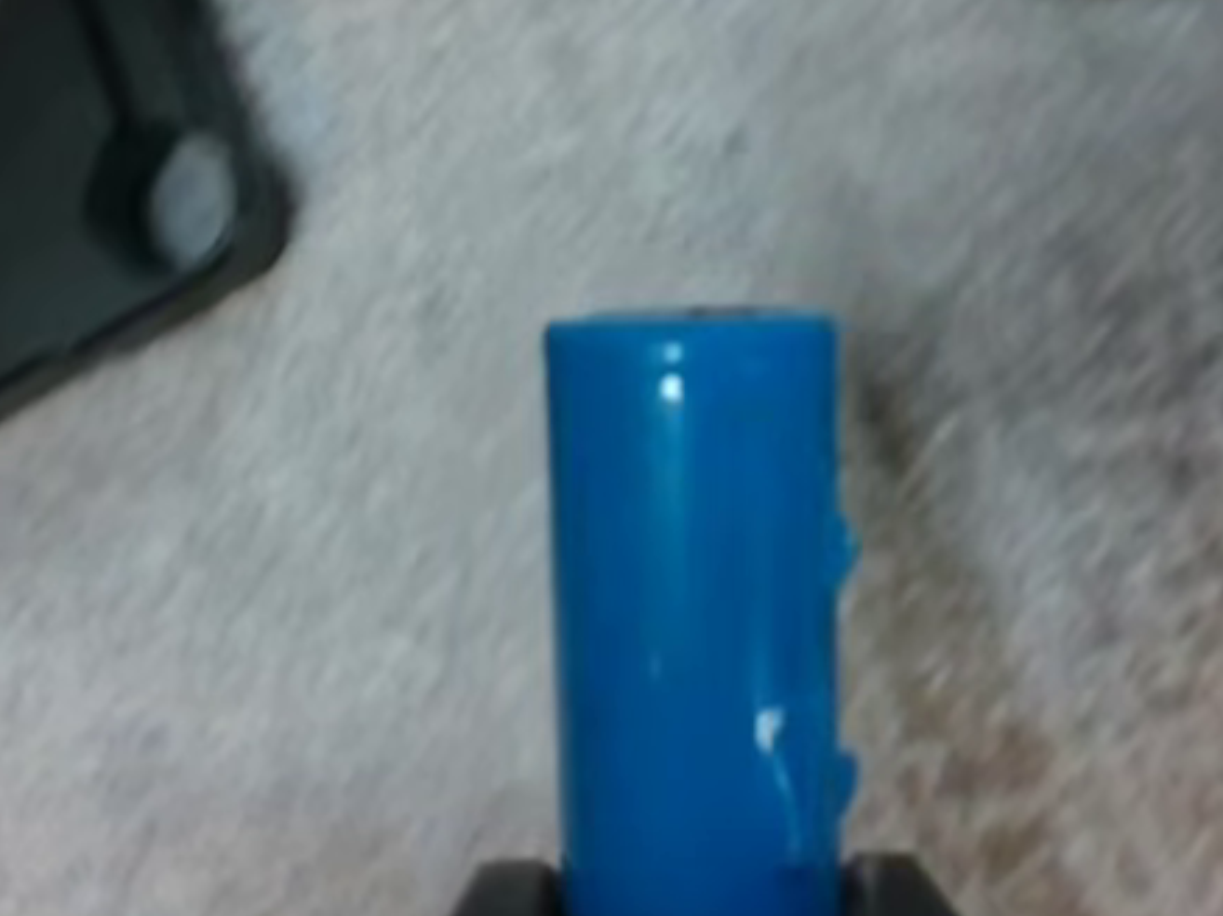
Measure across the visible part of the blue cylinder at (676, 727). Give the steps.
True span ~ 1.6 cm
Edge pixels: (559, 731), (835, 722)
Apparent span = sqrt((835 - 559)**2 + (731 - 722)**2) = 276 px
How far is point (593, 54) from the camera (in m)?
0.18
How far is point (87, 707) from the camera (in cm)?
19.5
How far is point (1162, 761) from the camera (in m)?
0.18
